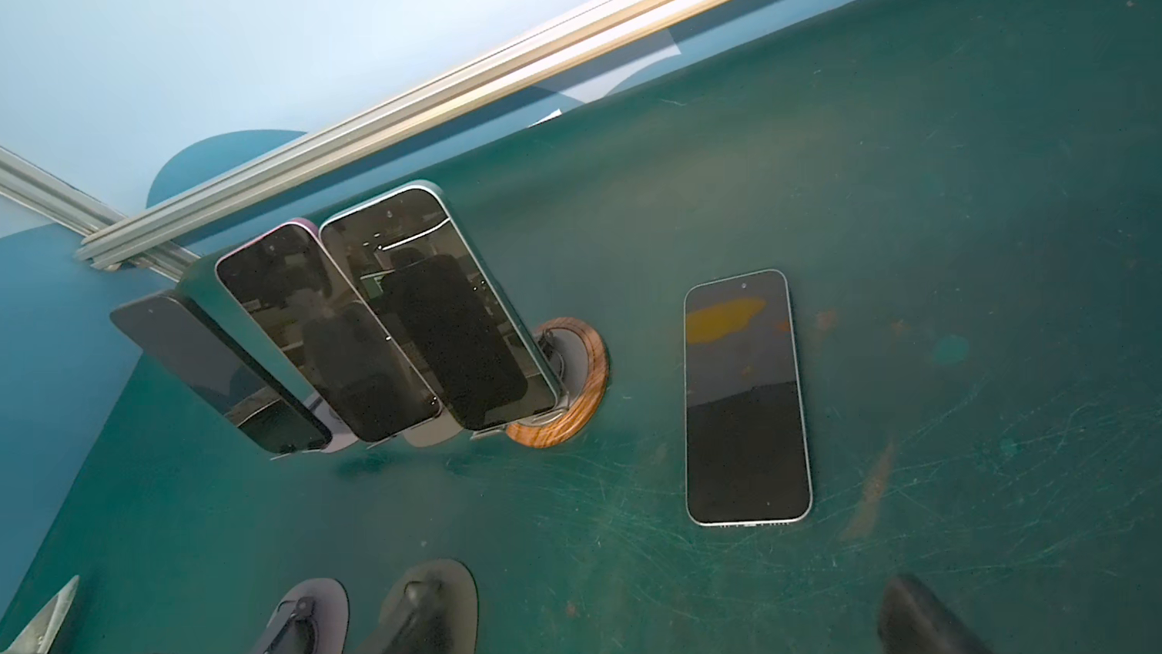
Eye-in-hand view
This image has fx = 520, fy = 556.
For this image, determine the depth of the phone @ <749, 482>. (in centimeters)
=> 28.9
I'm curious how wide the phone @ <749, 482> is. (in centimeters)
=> 7.0
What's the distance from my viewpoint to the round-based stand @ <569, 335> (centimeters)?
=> 38.7
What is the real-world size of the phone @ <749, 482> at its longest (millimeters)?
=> 148
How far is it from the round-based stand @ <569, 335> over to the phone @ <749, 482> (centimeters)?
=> 16.8
